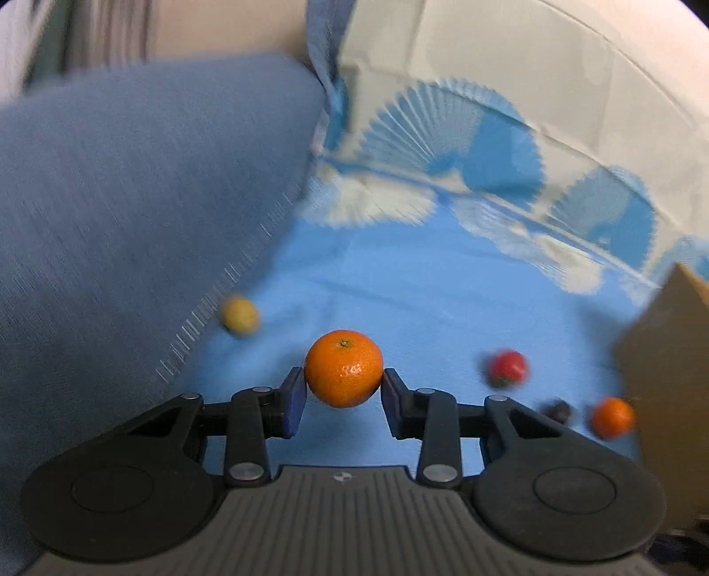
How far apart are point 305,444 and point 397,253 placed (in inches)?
8.13

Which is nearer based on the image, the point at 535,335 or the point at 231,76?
the point at 231,76

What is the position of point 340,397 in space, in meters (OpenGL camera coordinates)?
(-0.002, -0.042, -0.135)

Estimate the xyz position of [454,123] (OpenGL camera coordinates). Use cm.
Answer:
(14.8, 23.4, -38.6)

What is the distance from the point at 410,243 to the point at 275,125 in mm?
184

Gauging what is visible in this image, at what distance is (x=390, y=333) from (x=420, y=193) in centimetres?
27.0

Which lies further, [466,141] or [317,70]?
[466,141]

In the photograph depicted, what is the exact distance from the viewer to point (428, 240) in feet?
1.18

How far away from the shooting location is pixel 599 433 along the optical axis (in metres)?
0.21

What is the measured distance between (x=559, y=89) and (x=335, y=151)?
0.35 m

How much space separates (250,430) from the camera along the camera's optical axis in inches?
3.03

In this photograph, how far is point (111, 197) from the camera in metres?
0.09

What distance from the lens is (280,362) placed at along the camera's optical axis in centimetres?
21.6

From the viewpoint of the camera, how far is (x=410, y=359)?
0.782 ft

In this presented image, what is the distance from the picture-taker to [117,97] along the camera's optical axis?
108 mm

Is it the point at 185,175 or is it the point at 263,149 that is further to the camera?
the point at 263,149

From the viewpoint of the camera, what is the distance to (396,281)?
0.29 meters

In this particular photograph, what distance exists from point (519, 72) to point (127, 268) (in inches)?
19.76

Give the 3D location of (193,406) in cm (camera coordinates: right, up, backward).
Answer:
(-4.4, -3.2, -8.5)

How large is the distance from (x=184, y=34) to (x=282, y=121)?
0.59 metres

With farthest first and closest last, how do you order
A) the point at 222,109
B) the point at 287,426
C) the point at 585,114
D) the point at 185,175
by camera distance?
the point at 585,114 → the point at 222,109 → the point at 185,175 → the point at 287,426

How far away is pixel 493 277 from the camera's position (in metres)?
0.33

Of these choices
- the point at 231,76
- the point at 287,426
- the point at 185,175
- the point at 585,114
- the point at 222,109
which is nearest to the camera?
the point at 287,426
